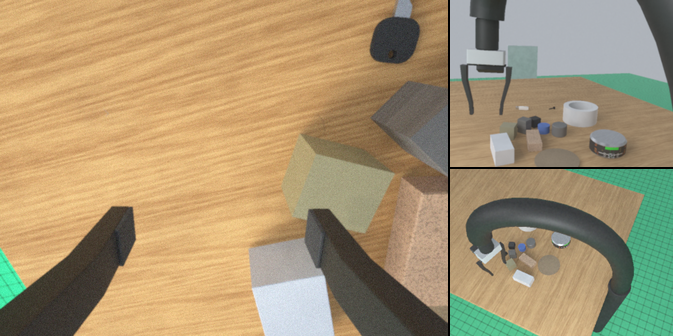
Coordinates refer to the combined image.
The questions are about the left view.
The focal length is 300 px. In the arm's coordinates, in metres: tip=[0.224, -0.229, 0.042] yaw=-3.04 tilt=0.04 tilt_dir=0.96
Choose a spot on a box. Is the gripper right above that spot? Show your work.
Box: pixel (421, 239)
Where the gripper would land: (224, 163)
Error right in the image ≈ 0.102 m
Error up in the image ≈ -0.032 m
Image right, in the arm's axes = (cos(yaw), sin(yaw)) = (cos(-3.04), sin(-3.04)) = (-0.995, -0.101)
Image up, in the arm's axes = (-sin(yaw), cos(yaw)) = (0.101, -0.995)
Move = error right × image right + error up × image up = 0.102 × (-0.995, -0.101) + (-0.032) × (0.101, -0.995) = (-0.105, 0.022) m
Target = tip + move = (0.224, -0.229) + (-0.105, 0.022) = (0.119, -0.207) m
Length of the move = √((-0.105)² + 0.022²) = 0.107 m
Lined up (within 0.02 m)? 0.107 ≥ 0.02, so no
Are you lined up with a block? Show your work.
Block: pixel (334, 181)
Where the gripper would land: (224, 163)
Error right in the image ≈ 0.048 m
Error up in the image ≈ 0.005 m, ignoring height (the point only appears below the landing spot because of the viewpoint)
Image right, in the arm's axes = (cos(yaw), sin(yaw)) = (cos(-3.04), sin(-3.04)) = (-0.995, -0.101)
Image up, in the arm's axes = (-sin(yaw), cos(yaw)) = (0.101, -0.995)
Move = error right × image right + error up × image up = 0.048 × (-0.995, -0.101) + 0.005 × (0.101, -0.995) = (-0.047, -0.010) m
Target = tip + move = (0.224, -0.229) + (-0.047, -0.010) = (0.177, -0.239) m
Length of the move = √((-0.047)² + (-0.010)²) = 0.048 m
Lined up (within 0.02 m)? 0.048 ≥ 0.02, so no
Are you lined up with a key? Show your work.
Key: pixel (395, 35)
Where the gripper would land: (224, 163)
Error right in the image ≈ 0.076 m
Error up in the image ≈ 0.065 m
Image right, in the arm's axes = (cos(yaw), sin(yaw)) = (cos(-3.04), sin(-3.04)) = (-0.995, -0.101)
Image up, in the arm's axes = (-sin(yaw), cos(yaw)) = (0.101, -0.995)
Move = error right × image right + error up × image up = 0.076 × (-0.995, -0.101) + 0.065 × (0.101, -0.995) = (-0.069, -0.072) m
Target = tip + move = (0.224, -0.229) + (-0.069, -0.072) = (0.155, -0.301) m
Length of the move = √((-0.069)² + (-0.072)²) = 0.100 m
Lined up (within 0.02 m)? 0.100 ≥ 0.02, so no
